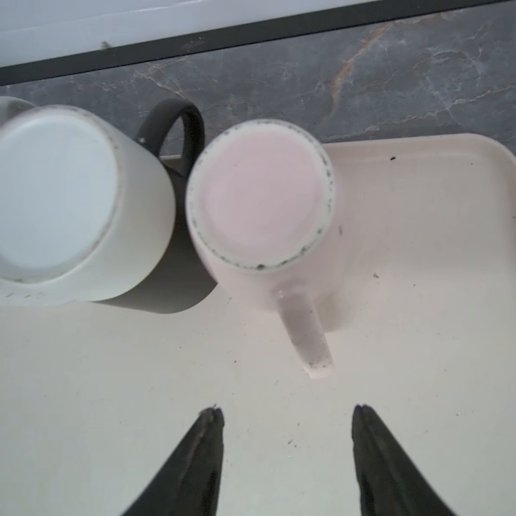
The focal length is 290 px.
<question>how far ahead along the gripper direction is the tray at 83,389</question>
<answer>7.7 centimetres.</answer>
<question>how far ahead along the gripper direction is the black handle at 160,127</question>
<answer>10.3 centimetres.</answer>
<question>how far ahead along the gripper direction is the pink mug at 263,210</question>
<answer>3.4 centimetres.</answer>
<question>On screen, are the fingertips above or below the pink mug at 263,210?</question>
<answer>Below.</answer>
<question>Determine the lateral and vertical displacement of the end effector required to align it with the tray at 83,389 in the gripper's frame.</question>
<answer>Left 13.8 centimetres, down 7.7 centimetres.</answer>
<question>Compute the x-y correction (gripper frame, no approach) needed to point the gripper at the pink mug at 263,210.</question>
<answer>Left 0.7 centimetres, up 5.6 centimetres.</answer>
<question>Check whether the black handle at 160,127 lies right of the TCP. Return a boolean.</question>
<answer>False</answer>
